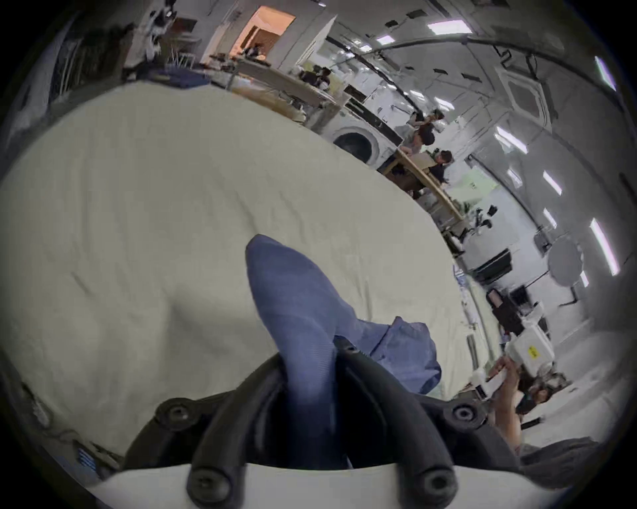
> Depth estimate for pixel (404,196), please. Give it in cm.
111.5 centimeters
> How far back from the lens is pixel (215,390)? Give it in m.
0.141 meters
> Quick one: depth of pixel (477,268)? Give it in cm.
388.1 centimeters
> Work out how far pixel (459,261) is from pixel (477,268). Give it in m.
0.752 meters
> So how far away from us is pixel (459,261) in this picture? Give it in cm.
390.2 centimeters
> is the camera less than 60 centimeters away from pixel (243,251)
Yes
